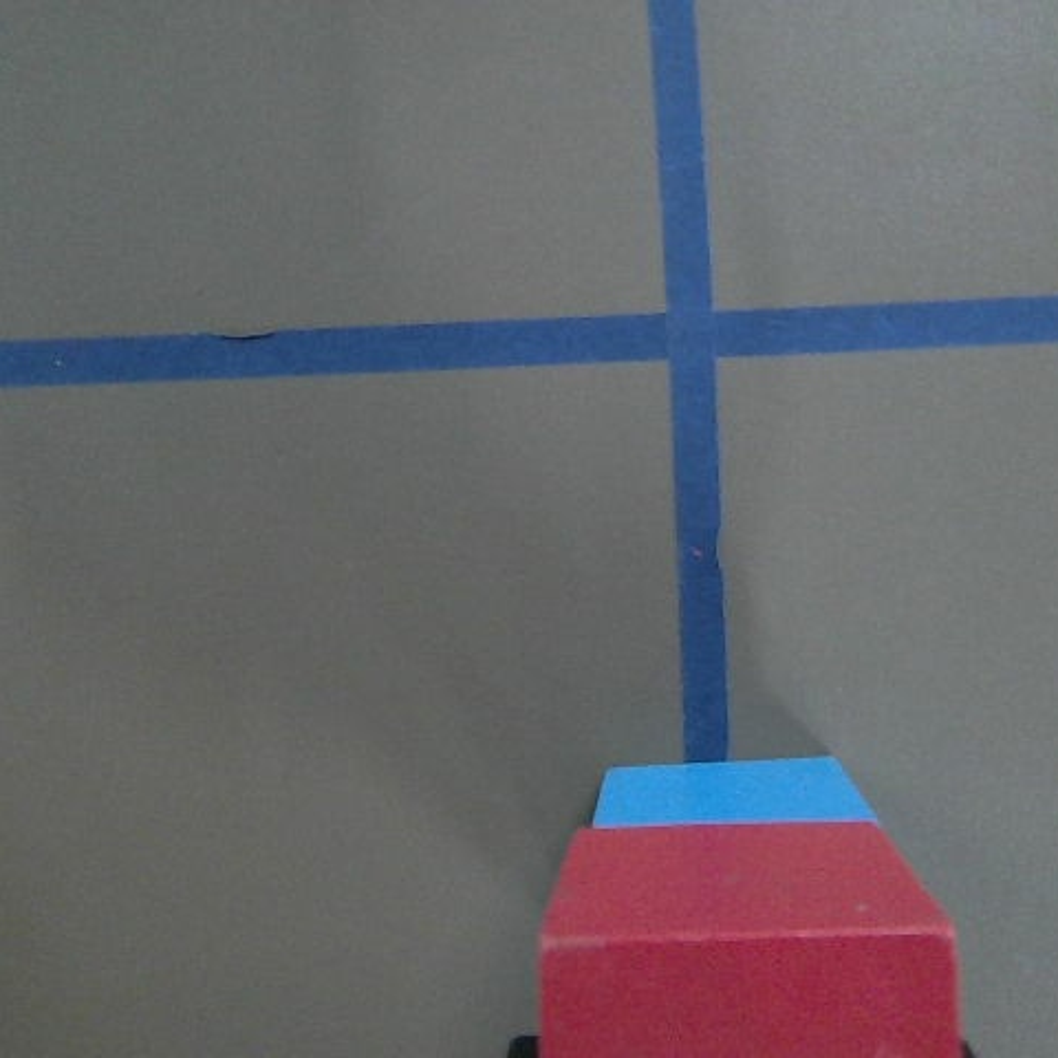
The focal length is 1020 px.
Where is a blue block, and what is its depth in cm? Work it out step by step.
Pixel: (810, 787)
Opposite edges: (599, 795), (855, 788)
Size in the image = √((855 - 599)² + (795 - 788)²) = 256 px
Real size ≈ 5.0 cm
Depth = focal length × real size / size in the image = 1020 × 5.0 / 256 = 19.9 cm
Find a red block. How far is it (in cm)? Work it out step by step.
Pixel: (765, 937)
Opposite edges: (543, 940), (953, 940)
Size in the image = 953 - 543 = 410 px
Real size ≈ 5.1 cm
Depth = focal length × real size / size in the image = 1020 × 5.1 / 410 = 12.7 cm
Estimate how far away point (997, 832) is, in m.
0.224
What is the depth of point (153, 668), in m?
0.224
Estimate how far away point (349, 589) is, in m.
0.224
